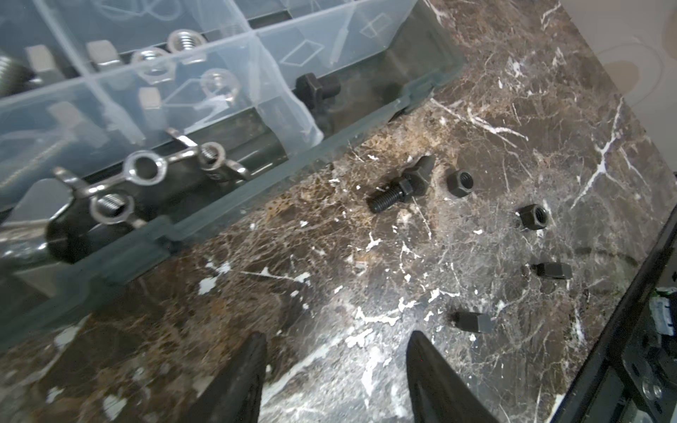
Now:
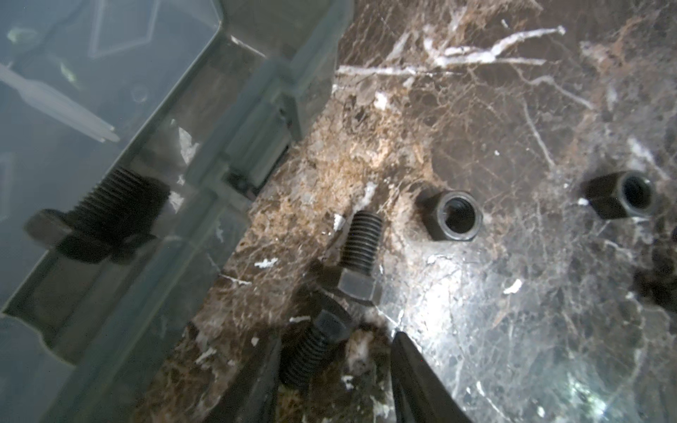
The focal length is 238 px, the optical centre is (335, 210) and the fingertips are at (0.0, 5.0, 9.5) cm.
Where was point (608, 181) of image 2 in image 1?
[530, 206]
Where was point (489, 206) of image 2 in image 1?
[477, 192]
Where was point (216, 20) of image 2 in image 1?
[385, 45]
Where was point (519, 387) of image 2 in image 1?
[469, 275]
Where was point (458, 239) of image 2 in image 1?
[463, 190]
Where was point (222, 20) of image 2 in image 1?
[388, 46]
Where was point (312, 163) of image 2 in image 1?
[405, 128]
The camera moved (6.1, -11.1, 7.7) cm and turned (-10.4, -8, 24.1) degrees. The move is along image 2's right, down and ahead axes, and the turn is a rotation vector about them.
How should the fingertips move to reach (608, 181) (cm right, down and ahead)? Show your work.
Match in image 1: (530, 206)
Lens distortion: small
With the camera's turn undone = (530, 206) rotated by (10.4, 8, -24.1) degrees = (573, 55)
Disparity in y = 55 − 181 = -126 px
Pixels from centre = 55 − 210 = -155 px
Depth = (focal length × move down − pixels from centre × move ahead) ÷ disparity = (238 × (-11.1) − (-155) × 7.7) ÷ (-126) = (-2641.8 − (-1193.5)) ÷ (-126) = -1448.3 ÷ (-126) = 11.5 cm
Right of the camera = (x − centre x) × depth ÷ focal length = (608 − 335) × 11.5 ÷ 238 = 13.2 cm
Down from the camera = (y − centre y) × depth ÷ focal length = (181 − 210) × 11.5 ÷ 238 = -1.4 cm
From the fingertips = (right, down, depth) − fingertips = (13.2, -1.4, 11.5) − (0.0, 5.0, 9.5) = (13.2, -6.4, 2.0) cm
Is that point where the fingertips would close? no
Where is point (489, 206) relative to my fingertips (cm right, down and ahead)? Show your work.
Match in image 1: (477, 192)
Lens distortion: small
With the camera's turn undone = (477, 192) rotated by (10.4, 8, -24.1) degrees = (502, 70)
Disparity in y = 70 − 206 = -136 px
Pixels from centre = 70 − 210 = -140 px
Depth = (focal length × move down − pixels from centre × move ahead) ÷ disparity = (238 × (-11.1) − (-140) × 7.7) ÷ (-136) = (-2641.8 − (-1078)) ÷ (-136) = -1563.8 ÷ (-136) = 11.5 cm
Right of the camera = (x − centre x) × depth ÷ focal length = (489 − 335) × 11.5 ÷ 238 = 7.4 cm
Down from the camera = (y − centre y) × depth ÷ focal length = (206 − 210) × 11.5 ÷ 238 = -0.2 cm
From the fingertips = (right, down, depth) − fingertips = (7.4, -0.2, 11.5) − (0.0, 5.0, 9.5) = (7.4, -5.2, 2.0) cm
Is that point where the fingertips would close? no
